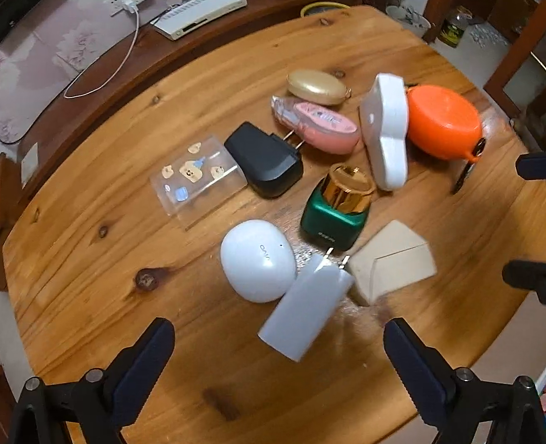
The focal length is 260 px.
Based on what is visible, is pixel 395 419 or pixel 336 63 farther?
pixel 336 63

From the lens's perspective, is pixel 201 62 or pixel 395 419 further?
pixel 201 62

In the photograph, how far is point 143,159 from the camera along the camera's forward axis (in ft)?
0.692

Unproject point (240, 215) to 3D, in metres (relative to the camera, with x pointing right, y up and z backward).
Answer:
(-0.024, 0.005, -0.187)

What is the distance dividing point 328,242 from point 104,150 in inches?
9.41

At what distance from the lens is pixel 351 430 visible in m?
0.136

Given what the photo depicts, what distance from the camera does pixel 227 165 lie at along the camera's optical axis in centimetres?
17.0

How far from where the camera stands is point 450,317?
0.500 feet

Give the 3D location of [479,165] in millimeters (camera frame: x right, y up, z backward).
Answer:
(197, 61, -184)

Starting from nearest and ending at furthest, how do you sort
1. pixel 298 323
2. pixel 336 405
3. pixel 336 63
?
1. pixel 298 323
2. pixel 336 405
3. pixel 336 63

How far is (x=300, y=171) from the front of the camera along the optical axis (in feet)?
0.596

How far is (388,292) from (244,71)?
0.778ft

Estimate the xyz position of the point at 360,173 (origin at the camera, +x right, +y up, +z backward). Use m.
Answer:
(0.052, 0.030, -0.146)

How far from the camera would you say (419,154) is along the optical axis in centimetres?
19.0

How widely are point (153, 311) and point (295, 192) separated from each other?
0.141m

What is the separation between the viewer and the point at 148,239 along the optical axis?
18.9cm

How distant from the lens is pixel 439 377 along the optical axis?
57 millimetres

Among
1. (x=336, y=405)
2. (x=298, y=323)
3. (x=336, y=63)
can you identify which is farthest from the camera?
(x=336, y=63)

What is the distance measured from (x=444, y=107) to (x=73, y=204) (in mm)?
352

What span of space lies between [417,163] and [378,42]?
0.177 meters

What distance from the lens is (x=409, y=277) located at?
142 mm

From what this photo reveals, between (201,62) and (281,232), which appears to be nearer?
(281,232)

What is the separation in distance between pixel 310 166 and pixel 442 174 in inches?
4.58
